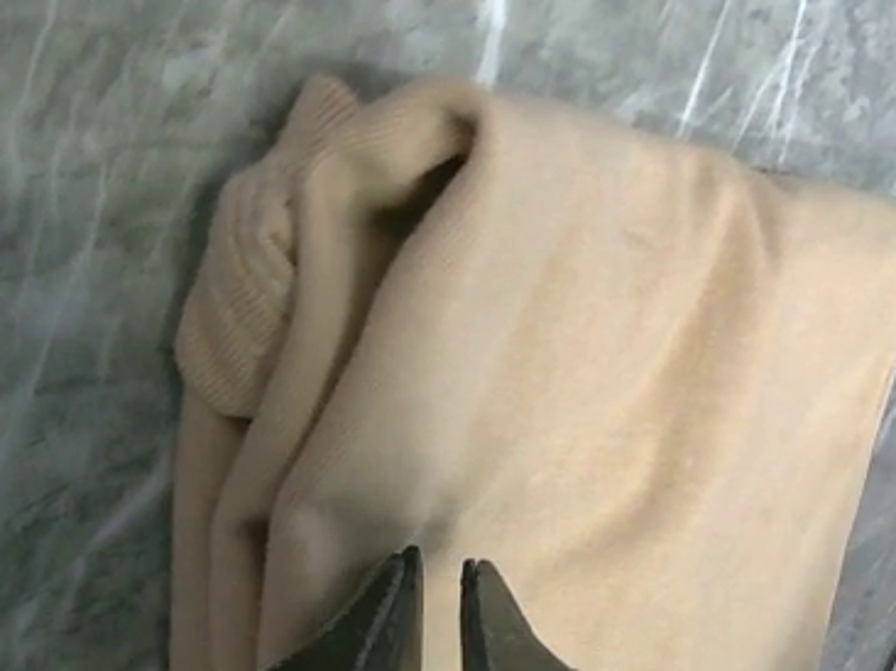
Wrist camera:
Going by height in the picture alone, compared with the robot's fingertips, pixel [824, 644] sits lower.
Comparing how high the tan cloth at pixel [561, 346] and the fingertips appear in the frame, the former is higher.
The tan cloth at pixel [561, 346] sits 0.047 meters from the gripper's fingertips.
